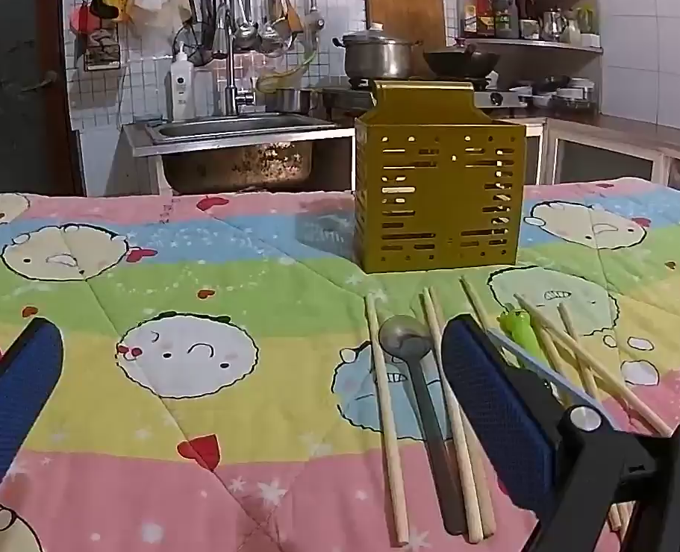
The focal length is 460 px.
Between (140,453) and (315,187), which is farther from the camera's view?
(315,187)

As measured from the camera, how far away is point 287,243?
0.450m

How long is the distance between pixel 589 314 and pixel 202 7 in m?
1.559

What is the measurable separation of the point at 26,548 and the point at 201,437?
108mm

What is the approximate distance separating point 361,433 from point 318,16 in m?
1.679

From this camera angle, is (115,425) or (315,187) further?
(315,187)

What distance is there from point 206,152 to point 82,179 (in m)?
0.648

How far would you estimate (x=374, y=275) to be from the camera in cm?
40.2

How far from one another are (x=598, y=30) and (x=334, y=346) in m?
2.260

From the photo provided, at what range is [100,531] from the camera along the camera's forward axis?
157 millimetres

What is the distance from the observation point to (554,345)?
0.297 meters

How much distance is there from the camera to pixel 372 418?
24.4 cm

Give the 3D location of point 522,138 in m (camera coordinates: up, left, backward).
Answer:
(0.115, -0.168, -0.380)

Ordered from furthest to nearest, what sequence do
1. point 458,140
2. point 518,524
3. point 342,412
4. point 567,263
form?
point 567,263 > point 458,140 > point 342,412 > point 518,524

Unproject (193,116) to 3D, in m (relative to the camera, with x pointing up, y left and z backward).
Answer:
(0.569, 0.519, -1.525)

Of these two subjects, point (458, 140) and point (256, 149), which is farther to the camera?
point (256, 149)

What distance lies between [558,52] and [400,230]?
2224 mm

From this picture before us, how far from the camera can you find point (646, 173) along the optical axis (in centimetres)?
131.5

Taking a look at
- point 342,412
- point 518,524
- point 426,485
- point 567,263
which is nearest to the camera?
point 518,524

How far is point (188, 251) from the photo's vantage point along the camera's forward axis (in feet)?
1.382

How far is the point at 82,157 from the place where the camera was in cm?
142.6

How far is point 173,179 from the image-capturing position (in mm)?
1207

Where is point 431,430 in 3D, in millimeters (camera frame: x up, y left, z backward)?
(-82, -50, -232)
